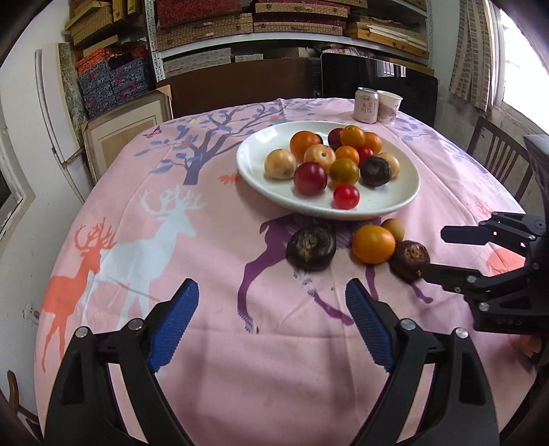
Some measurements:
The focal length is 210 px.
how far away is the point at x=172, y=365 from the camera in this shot 12.3 cm
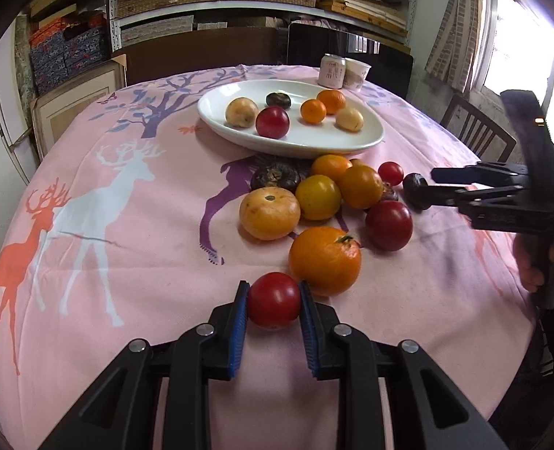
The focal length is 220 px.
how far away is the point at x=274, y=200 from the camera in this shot 15.5 cm
